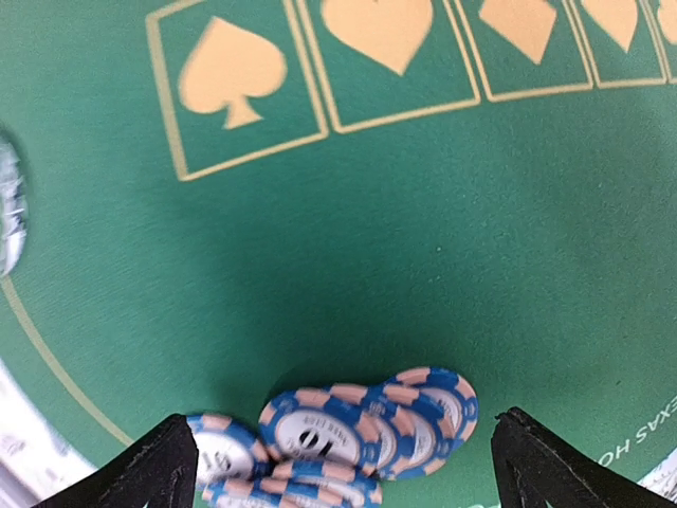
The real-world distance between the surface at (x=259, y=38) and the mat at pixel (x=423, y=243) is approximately 74 mm.
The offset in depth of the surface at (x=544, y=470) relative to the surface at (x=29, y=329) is -36 mm.
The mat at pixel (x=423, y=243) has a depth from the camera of 99 mm.
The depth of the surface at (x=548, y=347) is 107 mm.
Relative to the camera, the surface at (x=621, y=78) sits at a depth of 89 mm.
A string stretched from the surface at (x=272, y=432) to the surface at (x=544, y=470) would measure 80 mm.
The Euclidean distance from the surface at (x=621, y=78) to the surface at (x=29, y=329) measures 239 mm.
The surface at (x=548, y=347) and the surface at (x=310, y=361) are 80 mm apart.
